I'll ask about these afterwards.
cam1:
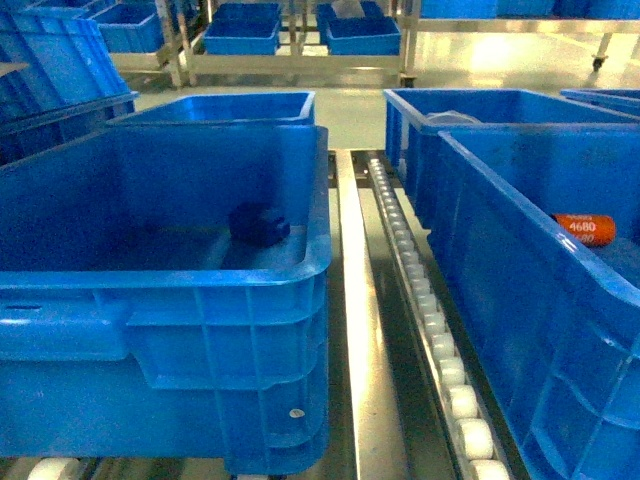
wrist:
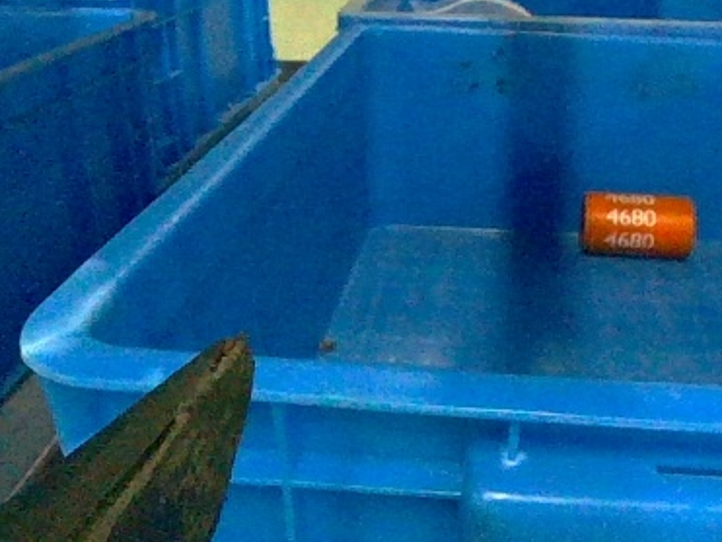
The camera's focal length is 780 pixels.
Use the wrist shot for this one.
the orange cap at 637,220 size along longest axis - 82 mm
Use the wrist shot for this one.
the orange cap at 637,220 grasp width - 45 mm
